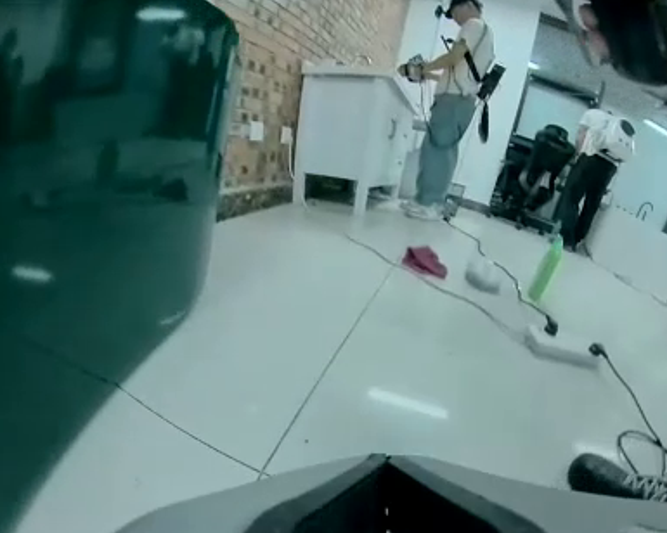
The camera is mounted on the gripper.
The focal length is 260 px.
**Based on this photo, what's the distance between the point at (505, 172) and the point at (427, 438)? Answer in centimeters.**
Approximately 322.7 centimeters

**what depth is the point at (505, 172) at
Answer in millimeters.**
Approximately 2611 millimeters

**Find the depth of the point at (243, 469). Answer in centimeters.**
Approximately 24.4 centimeters

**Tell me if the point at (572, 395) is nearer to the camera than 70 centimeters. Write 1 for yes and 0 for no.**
1

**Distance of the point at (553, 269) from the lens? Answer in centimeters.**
Approximately 71.4 centimeters

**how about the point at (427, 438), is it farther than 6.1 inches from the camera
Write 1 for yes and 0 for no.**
1

